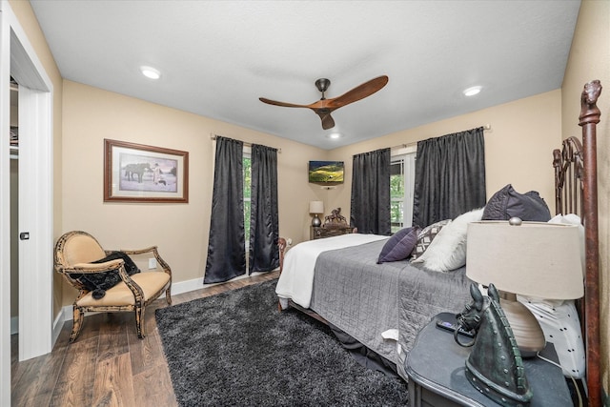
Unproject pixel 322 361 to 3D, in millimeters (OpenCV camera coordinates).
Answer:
(135, 1212, 1704)

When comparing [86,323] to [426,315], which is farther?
[86,323]

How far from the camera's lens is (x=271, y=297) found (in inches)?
112

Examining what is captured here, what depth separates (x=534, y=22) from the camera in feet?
5.21

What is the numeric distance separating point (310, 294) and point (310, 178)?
9.49 feet

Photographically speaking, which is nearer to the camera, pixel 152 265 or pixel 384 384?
pixel 384 384

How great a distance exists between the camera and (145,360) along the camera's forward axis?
5.63ft

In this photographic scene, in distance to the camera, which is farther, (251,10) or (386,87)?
(386,87)

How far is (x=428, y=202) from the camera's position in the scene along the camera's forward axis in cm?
342

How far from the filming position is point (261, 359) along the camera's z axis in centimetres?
172

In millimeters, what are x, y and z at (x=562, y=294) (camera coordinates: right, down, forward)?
(814, 286, 702)

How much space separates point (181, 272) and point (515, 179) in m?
4.51

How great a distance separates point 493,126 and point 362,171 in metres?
2.01

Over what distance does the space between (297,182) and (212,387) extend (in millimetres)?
3523

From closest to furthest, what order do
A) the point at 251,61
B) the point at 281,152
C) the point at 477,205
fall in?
the point at 251,61 → the point at 477,205 → the point at 281,152

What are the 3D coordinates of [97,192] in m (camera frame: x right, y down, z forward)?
(-2.34, -0.13, 2.51)

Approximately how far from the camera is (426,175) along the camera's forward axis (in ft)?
11.4

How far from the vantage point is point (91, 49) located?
1.91 meters

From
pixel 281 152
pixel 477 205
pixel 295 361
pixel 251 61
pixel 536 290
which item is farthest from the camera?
pixel 281 152

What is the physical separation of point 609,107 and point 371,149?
3.48m

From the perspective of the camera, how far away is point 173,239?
9.95 feet

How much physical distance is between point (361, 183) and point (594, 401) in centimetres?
382

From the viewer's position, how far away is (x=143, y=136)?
2805 millimetres
